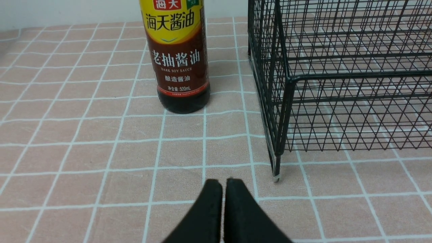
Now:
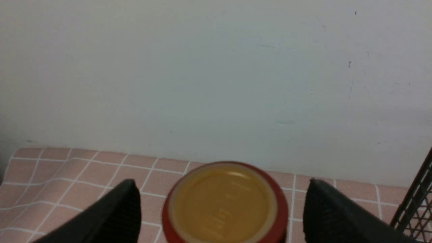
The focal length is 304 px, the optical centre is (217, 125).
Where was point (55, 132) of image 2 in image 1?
[4, 11]
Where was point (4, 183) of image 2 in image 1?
out of view
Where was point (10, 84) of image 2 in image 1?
out of view
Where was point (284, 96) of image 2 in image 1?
out of view
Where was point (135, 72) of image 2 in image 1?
out of view
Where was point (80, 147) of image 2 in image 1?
[28, 26]
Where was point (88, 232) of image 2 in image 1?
on the gripper
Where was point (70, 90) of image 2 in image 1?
out of view
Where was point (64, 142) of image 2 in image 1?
[13, 22]
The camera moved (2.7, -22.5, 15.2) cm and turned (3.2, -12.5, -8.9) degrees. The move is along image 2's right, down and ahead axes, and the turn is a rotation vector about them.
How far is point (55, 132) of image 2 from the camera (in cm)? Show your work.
Same point in image 1: (4, 11)
Lens distortion: small
Without the rotation = (4, 11) rotated by (-3.2, 12.5, 8.9) degrees = (109, 18)
Parallax in y = 18 − 132 = -114 px
Pixels from centre = 18 − 125 = -107 px
Depth = (focal length × move down − pixels from centre × move ahead) / parallax = (304 × (-22.5) − (-107) × 15.2) / (-114) = (-6840 − (-1626.4)) / (-114) = -5213.6 / (-114) = 45.7 cm
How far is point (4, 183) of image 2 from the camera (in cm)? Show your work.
Same point in image 1: out of view, so can't triangulate
Estimated depth ≈ 44.4 cm
